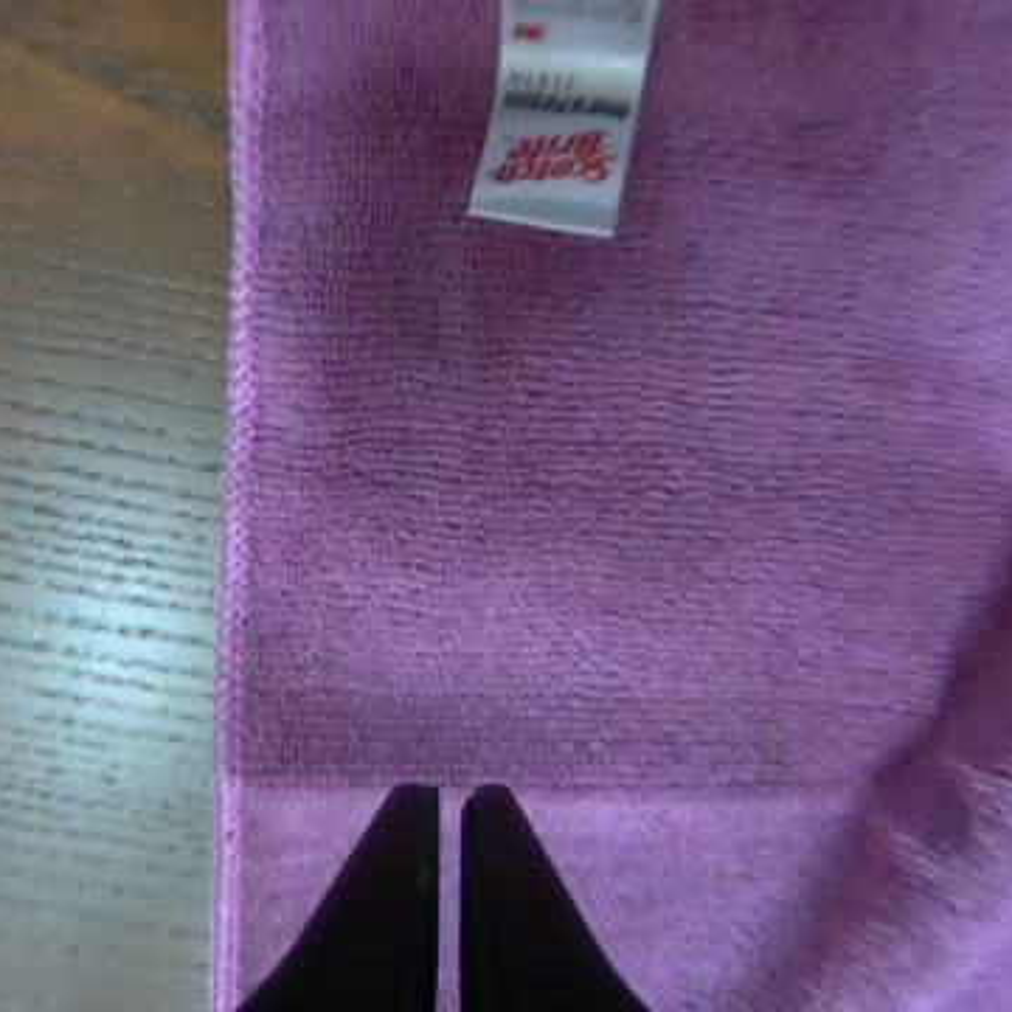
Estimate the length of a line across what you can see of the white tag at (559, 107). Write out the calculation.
True size ≈ 2.0 cm
Edge pixels: (495, 98), (634, 119)
Size in the image = √((634 − 495)² + (119 − 98)²) = 141 px
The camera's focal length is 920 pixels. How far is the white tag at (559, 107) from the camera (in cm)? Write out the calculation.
Depth = focal length × true size / size in the image = 920 × 2.0 / 141 = 13.0 cm
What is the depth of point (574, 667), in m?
0.157
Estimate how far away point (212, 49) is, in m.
0.130
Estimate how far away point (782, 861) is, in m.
0.171
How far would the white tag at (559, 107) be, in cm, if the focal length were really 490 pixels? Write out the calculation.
Depth = focal length × true size / size in the image = 490 × 2.0 / 141 = 7.0 cm
